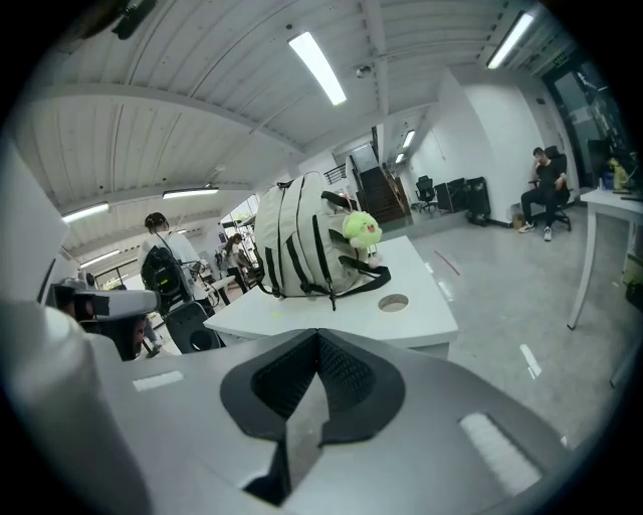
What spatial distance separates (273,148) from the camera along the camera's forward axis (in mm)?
2721

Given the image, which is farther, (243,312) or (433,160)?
(433,160)

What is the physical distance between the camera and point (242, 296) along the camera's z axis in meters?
0.701

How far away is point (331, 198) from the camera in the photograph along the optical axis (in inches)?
15.53

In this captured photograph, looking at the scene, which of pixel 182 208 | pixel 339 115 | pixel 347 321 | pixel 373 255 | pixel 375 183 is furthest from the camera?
pixel 375 183

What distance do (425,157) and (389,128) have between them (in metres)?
1.489

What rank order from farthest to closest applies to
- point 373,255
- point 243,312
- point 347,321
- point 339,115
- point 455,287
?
point 339,115, point 455,287, point 243,312, point 373,255, point 347,321

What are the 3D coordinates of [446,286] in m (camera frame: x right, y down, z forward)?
(1.304, 0.323, 1.267)

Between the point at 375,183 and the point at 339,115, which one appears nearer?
the point at 339,115

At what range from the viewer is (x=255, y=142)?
2.292m

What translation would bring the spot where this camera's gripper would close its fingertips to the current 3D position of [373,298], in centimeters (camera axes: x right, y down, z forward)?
(12.4, 4.1, 20.4)

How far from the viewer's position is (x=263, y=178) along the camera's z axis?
148.81 inches

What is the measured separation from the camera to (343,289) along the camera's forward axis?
0.382 m

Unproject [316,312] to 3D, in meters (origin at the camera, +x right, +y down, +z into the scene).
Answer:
(-0.006, 0.135, 0.341)

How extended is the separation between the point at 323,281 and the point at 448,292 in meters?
1.493

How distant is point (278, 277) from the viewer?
0.456 metres

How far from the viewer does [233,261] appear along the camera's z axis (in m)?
2.754

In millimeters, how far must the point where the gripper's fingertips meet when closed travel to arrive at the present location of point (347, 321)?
192

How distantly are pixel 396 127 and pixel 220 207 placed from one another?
18.281ft

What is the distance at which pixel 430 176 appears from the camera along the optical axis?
3.521 m

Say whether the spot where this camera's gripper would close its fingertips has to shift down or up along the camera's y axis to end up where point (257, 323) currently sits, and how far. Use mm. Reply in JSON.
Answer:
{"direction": "down", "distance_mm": 140}

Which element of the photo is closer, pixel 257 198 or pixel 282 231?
pixel 282 231

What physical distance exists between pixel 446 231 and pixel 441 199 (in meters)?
1.035

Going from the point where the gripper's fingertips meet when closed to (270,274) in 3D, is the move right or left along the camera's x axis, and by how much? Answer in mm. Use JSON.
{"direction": "left", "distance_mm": 147}

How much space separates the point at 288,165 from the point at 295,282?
368.8 cm

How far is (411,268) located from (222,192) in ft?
14.882

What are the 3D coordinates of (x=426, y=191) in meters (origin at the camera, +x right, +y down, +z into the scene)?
(2.997, -1.764, 3.539)
